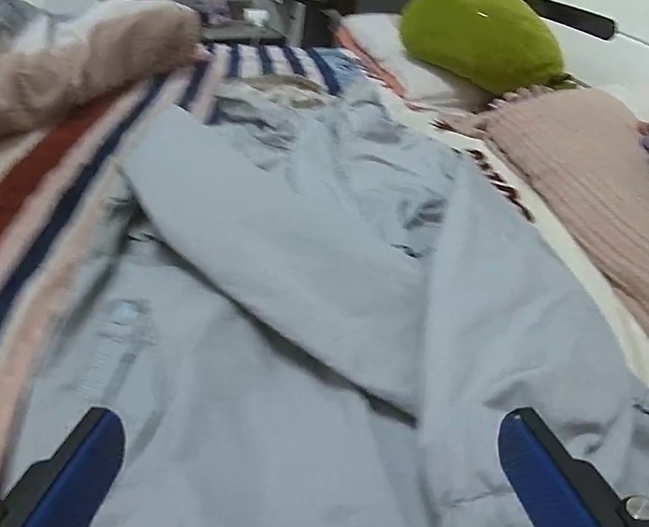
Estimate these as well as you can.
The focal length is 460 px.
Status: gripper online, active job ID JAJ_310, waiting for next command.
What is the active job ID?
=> JAJ_310
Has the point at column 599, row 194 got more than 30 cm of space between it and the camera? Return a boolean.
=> True
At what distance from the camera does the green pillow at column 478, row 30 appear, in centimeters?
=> Maybe 74.0 cm.
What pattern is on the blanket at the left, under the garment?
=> Stripes
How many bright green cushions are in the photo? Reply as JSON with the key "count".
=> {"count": 1}
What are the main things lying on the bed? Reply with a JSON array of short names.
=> ["light grey garment", "striped blanket", "green cushion", "pink knitted cushion or blanket", "white pillow", "beige fluffy fabric"]
